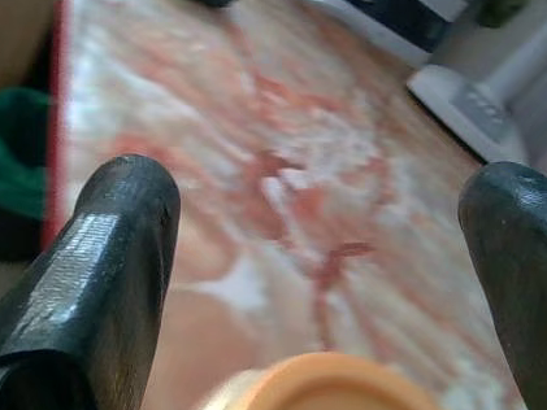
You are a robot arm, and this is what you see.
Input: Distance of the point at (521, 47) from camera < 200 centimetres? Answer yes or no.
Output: yes
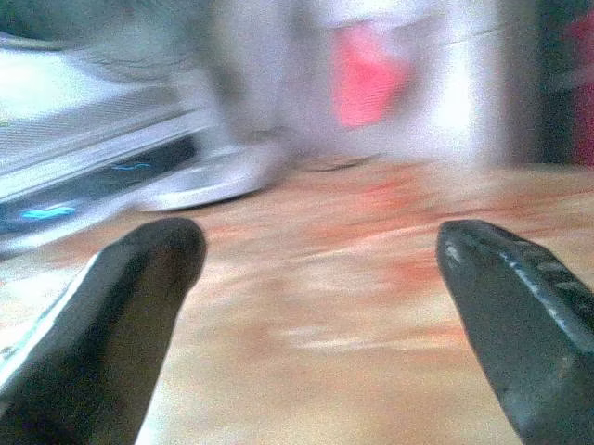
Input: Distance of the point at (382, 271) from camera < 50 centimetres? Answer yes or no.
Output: yes
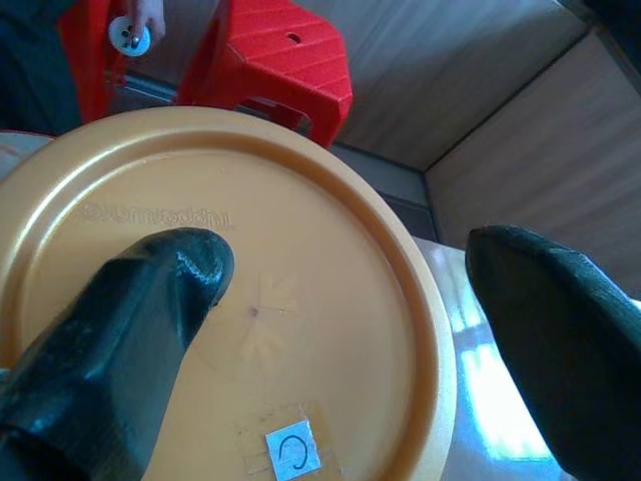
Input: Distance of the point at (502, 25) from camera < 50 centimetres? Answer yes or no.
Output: no
